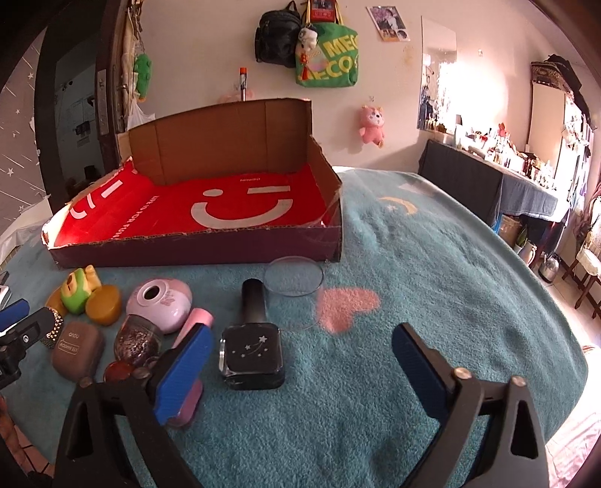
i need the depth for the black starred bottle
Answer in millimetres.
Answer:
Approximately 112 millimetres.
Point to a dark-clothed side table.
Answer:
x=488, y=188
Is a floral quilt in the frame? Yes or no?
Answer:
No.
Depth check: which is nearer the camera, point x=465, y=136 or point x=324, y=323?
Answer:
Point x=324, y=323.
